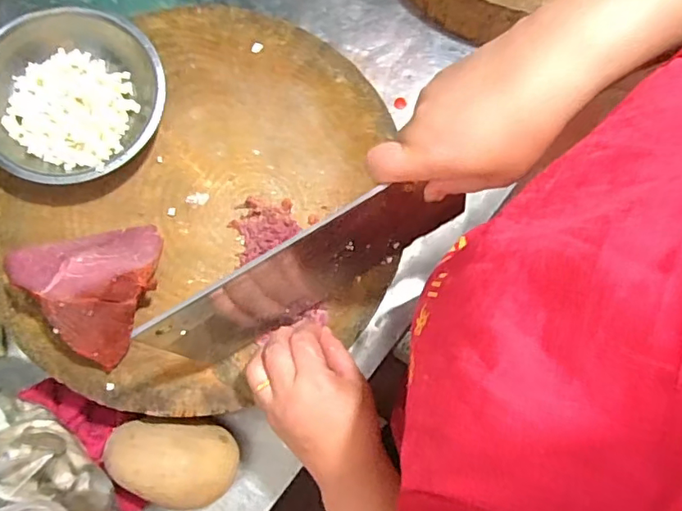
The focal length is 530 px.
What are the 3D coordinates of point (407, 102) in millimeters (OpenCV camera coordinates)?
(78, -180, 623)

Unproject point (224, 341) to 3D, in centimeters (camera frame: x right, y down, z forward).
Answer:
(-9.9, 7.3, 44.8)

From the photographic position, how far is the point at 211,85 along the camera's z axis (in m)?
0.508

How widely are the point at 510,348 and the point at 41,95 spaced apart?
0.458m

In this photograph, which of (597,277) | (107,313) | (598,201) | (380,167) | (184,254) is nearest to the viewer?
(597,277)

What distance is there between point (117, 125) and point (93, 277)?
161mm

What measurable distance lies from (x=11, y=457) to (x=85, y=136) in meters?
0.270

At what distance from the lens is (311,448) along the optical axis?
374 millimetres

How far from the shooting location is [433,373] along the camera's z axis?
0.272 metres

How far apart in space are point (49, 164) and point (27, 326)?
142 millimetres

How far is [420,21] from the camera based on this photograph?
2.123ft

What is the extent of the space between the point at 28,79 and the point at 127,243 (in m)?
0.197

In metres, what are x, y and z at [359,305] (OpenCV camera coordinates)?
(0.016, 0.043, 0.454)

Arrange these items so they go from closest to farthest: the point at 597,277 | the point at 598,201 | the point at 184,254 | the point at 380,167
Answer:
the point at 597,277
the point at 598,201
the point at 380,167
the point at 184,254

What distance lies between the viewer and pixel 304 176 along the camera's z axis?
1.602ft

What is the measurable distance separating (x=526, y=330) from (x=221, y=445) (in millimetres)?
327

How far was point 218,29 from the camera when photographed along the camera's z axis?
0.518m

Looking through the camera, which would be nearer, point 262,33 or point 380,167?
point 380,167

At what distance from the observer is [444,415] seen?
24.4 centimetres

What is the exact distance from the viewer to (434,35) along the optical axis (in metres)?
0.644

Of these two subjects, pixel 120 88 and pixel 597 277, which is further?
pixel 120 88

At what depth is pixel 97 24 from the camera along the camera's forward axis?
47.0 cm

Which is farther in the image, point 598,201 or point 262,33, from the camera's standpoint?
point 262,33
